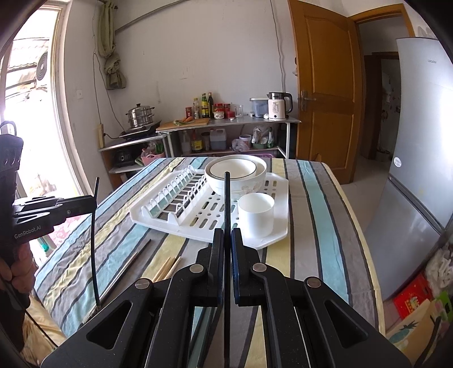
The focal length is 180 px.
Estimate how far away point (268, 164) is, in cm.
61.2
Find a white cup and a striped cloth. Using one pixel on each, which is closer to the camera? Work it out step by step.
White cup: at (255, 207), depth ≈ 33.1 cm
Striped cloth: at (324, 244), depth ≈ 29.1 cm
Compare the depths: 29.1 < 33.1
Closer to the camera: striped cloth
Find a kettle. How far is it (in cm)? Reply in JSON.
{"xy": [277, 106], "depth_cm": 122.4}
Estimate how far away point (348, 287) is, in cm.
20.2
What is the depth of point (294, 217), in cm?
36.9
